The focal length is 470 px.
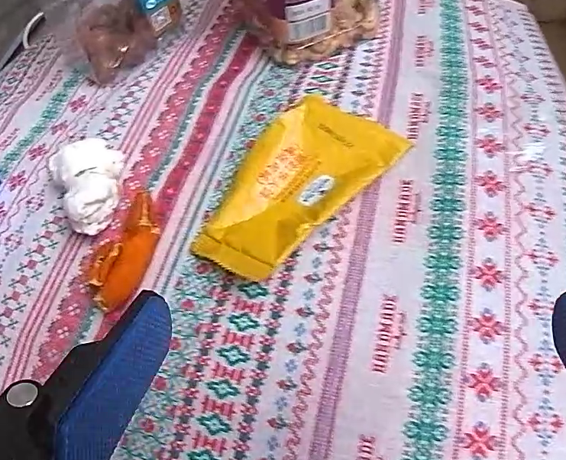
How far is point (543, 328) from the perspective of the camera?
205mm

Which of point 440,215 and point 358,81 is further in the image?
point 358,81

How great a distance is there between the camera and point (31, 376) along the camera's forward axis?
0.732 feet

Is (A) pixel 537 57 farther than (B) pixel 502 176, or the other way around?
(A) pixel 537 57

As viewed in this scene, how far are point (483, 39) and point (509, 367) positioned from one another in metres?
0.262

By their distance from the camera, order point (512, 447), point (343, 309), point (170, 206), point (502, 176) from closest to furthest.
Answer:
point (512, 447), point (343, 309), point (502, 176), point (170, 206)

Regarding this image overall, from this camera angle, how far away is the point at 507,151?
25.9cm

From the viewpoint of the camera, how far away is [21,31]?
83.3 cm

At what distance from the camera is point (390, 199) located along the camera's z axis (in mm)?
258

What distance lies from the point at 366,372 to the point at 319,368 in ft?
0.070

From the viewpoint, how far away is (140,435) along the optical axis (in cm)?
20.4

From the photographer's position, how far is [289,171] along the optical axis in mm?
269

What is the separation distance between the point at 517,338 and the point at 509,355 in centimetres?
1.0

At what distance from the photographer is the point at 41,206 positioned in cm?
28.5

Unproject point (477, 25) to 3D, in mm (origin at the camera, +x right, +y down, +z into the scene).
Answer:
(160, -170, 342)

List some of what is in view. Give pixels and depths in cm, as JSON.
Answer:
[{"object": "orange scrap", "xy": [124, 251], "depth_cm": 24.1}, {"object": "tissue", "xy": [88, 183], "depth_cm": 25.1}, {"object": "yellow packet", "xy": [300, 186], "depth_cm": 26.5}]

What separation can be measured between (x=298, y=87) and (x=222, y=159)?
0.075 m

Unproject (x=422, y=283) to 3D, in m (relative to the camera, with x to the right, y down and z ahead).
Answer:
(0.069, 0.028, 0.227)
